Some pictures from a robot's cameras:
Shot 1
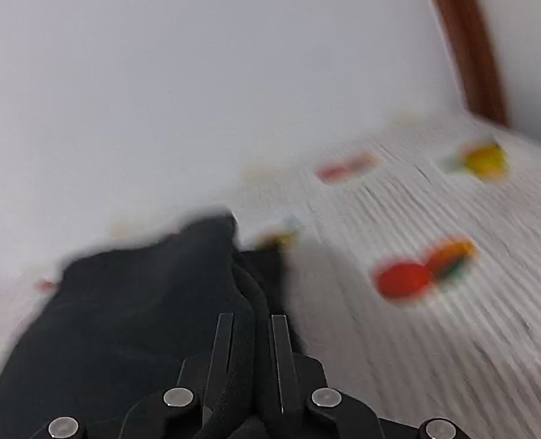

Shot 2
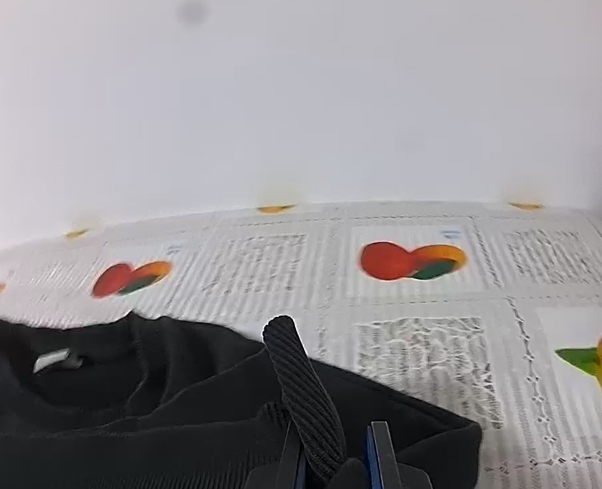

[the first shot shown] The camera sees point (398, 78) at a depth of 54 centimetres.
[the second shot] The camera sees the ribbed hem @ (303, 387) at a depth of 11 centimetres.
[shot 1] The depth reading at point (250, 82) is 53 centimetres.
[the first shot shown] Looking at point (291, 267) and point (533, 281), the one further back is point (291, 267).
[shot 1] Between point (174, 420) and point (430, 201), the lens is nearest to point (174, 420).
